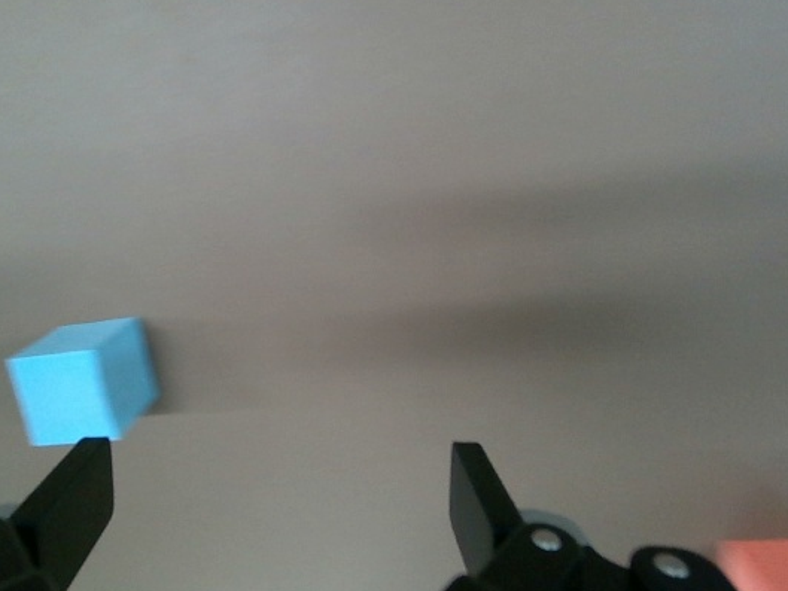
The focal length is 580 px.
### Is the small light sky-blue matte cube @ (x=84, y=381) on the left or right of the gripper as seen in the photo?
left

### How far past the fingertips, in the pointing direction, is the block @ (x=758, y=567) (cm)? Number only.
17.9

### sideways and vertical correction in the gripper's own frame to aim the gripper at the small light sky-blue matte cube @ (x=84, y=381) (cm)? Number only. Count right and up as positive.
-13.6, -4.8

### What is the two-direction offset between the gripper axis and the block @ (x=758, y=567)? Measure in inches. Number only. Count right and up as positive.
+11.4, -6.6

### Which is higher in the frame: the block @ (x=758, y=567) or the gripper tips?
the gripper tips

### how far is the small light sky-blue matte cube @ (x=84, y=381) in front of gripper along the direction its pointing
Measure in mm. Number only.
190

